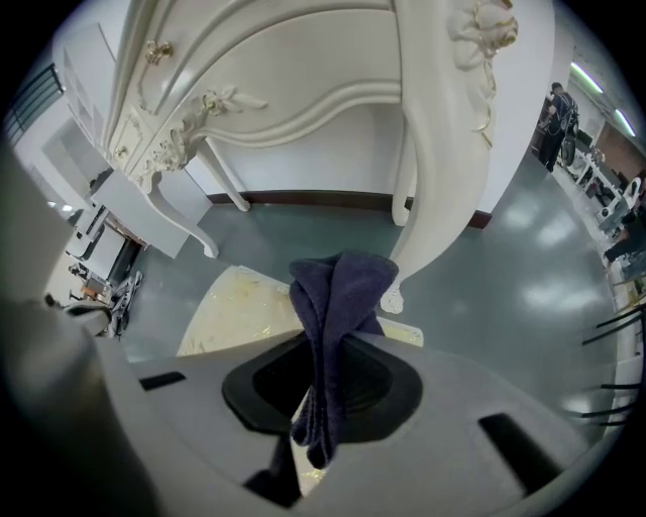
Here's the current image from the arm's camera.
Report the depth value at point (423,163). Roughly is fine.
0.11 metres

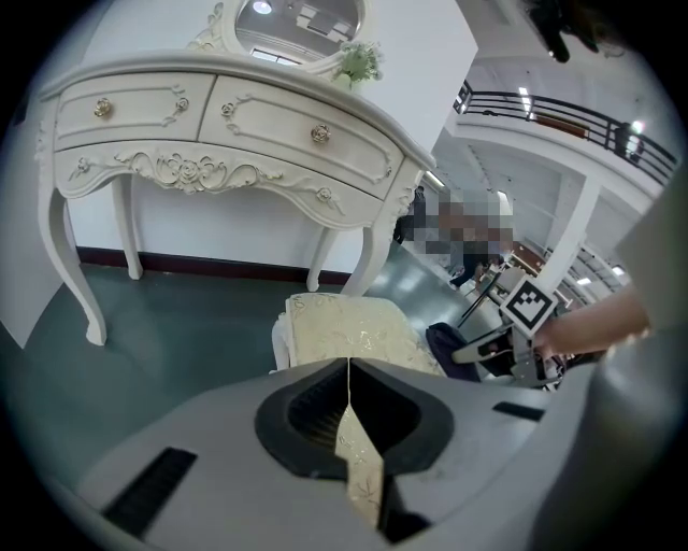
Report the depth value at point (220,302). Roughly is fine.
0.63 metres

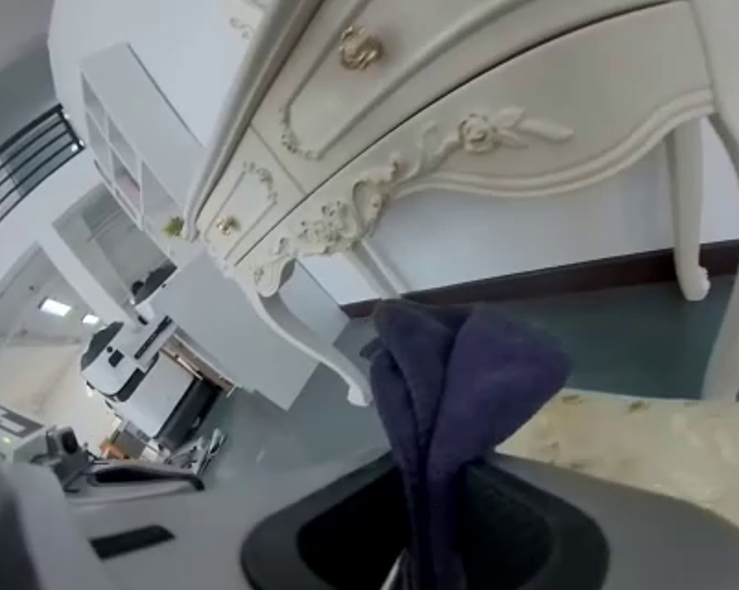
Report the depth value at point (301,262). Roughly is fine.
1.46 metres

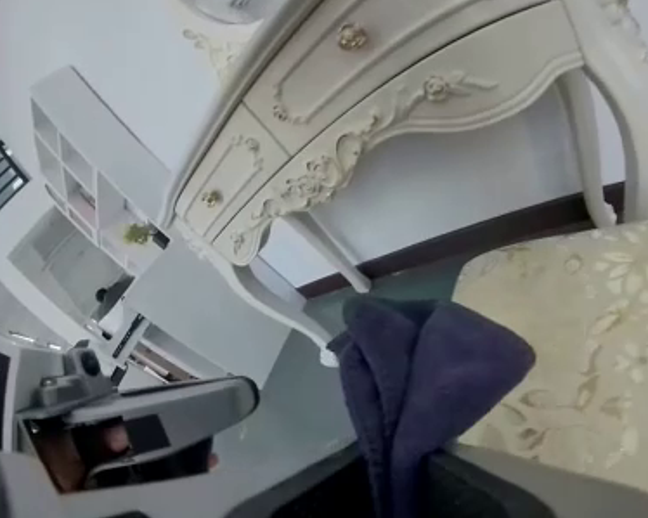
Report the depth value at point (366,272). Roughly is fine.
1.20 metres

